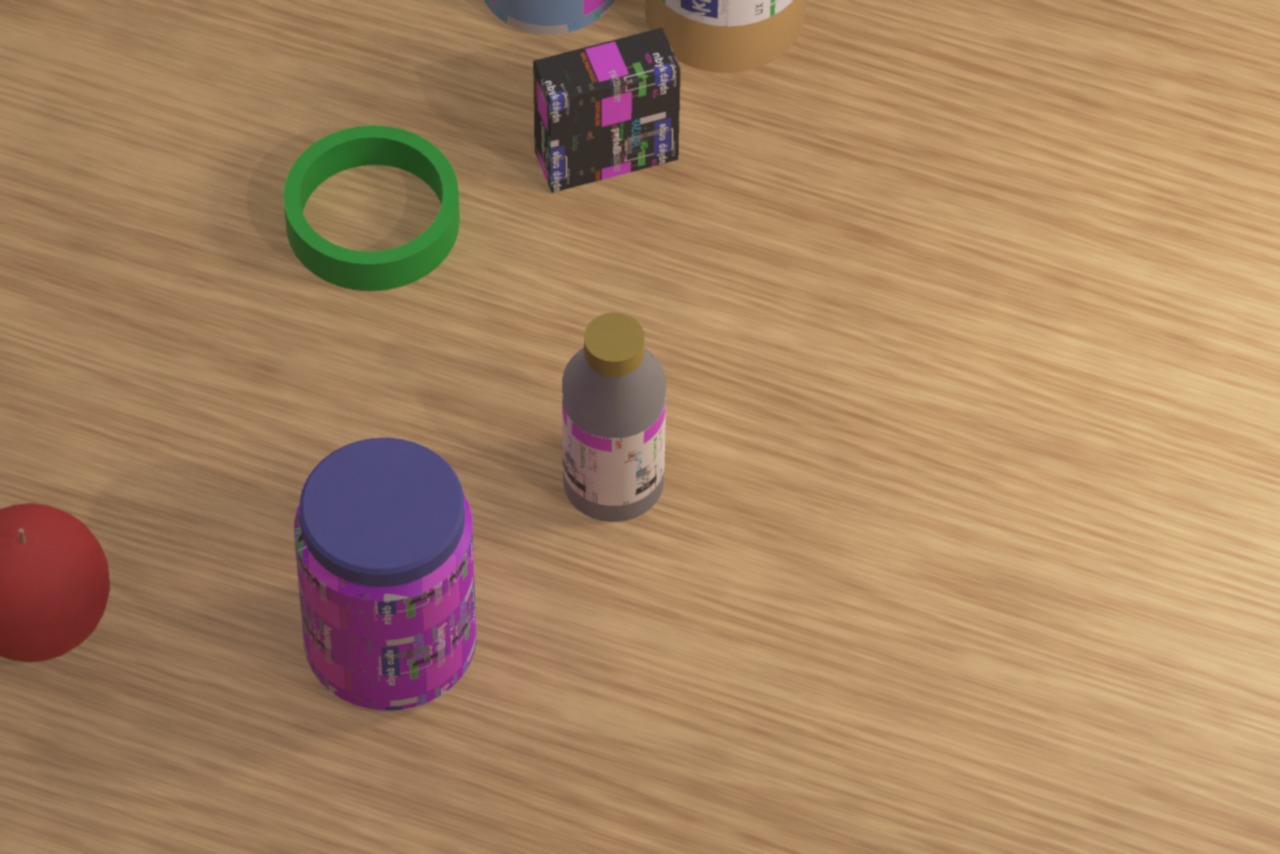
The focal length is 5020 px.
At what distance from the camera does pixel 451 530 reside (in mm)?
2409

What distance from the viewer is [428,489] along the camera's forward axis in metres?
2.423

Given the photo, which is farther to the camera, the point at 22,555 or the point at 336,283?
the point at 336,283

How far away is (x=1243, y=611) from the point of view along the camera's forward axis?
99.85 inches

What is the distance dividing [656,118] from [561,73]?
0.205ft

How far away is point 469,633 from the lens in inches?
97.87

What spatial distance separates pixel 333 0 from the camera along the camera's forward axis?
276.1 centimetres

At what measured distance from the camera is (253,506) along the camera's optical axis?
101.11 inches

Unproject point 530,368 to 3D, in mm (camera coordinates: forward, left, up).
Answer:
(2619, 57, 31)

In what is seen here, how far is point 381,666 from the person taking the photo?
2.458m

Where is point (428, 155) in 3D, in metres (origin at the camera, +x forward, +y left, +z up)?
(2.669, 0.112, 0.144)

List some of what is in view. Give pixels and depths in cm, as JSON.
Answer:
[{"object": "jar", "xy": [386, 574], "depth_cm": 239.7}, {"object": "bottle", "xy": [613, 422], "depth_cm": 249.3}]

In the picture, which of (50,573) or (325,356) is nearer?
(50,573)

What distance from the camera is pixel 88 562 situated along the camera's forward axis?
2476mm

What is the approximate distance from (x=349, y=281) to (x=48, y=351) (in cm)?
16.2

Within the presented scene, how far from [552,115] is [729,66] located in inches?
5.54

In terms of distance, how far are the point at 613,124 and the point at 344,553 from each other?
0.359 m
